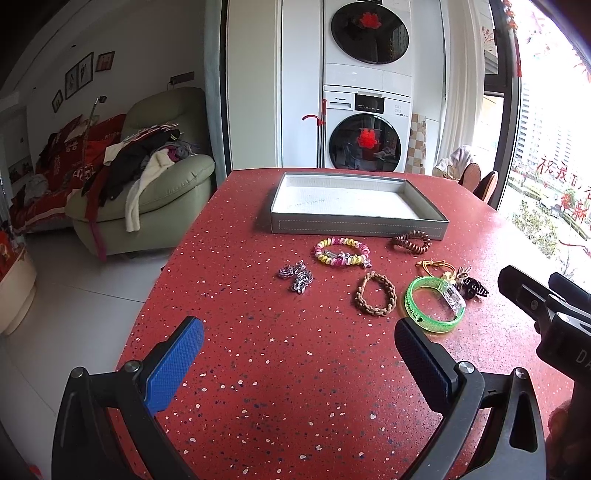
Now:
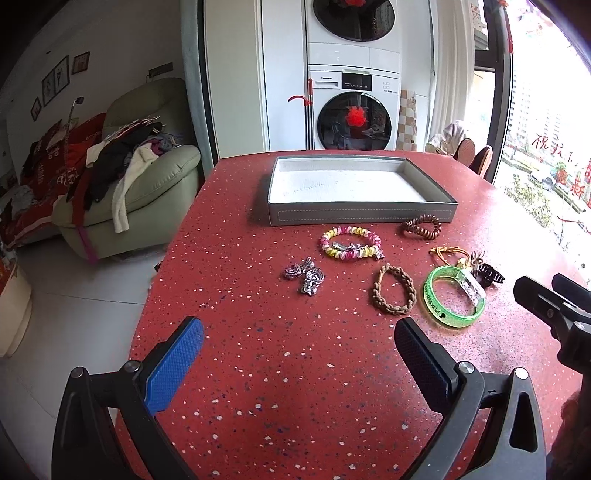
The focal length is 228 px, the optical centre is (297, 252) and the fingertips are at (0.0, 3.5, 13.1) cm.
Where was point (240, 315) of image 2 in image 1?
[235, 305]
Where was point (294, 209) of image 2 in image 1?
[294, 219]
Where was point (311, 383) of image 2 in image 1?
[290, 366]
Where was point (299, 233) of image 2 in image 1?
[297, 241]
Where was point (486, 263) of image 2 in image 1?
[471, 278]
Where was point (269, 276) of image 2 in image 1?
[265, 275]
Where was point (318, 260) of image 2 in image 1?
[310, 265]
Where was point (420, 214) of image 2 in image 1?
[411, 230]
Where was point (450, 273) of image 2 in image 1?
[433, 284]
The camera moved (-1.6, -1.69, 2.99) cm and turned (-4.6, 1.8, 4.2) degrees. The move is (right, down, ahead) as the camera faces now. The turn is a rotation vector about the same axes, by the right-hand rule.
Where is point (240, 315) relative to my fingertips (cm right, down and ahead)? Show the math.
In image 1: (235, 305)
Lens distortion: small
Corrected for the turn = (235, 305) rotated by (4.6, -1.8, -4.2) degrees = (232, 291)
Shift in y = 291 - 315 = -24 px
Pixels from centre = 291 - 252 = 39 px
Depth = (focal length × move down - pixels from centre × move ahead) / shift = (228 × (-1.69) - 39 × 2.99) / (-24) = (-385.32 - 116.61) / (-24) = -501.93 / (-24) = 20.9 cm
Right of the camera ≈ -5.5 cm
Down from the camera ≈ 6.1 cm
Offset = (right, down, depth) - fingertips = (-5.5, 6.1, 20.9) - (0.0, 3.5, 13.1) = (-5.5, 2.6, 7.8) cm
Between the fingers? no
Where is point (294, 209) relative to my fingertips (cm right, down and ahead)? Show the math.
In image 1: (294, 219)
Lens distortion: too large to triangulate
Depth ≈ 29.3 cm
Right of the camera = (x - centre x) × depth / focal length = (294 - 297) × 29.3 / 228 = -0.4 cm
Down from the camera = (y - centre y) × depth / focal length = (209 - 252) × 29.3 / 228 = -5.5 cm
Offset = (right, down, depth) - fingertips = (-0.4, -5.5, 29.3) - (0.0, 3.5, 13.1) = (-0.4, -9.0, 16.2) cm
Between the fingers? no
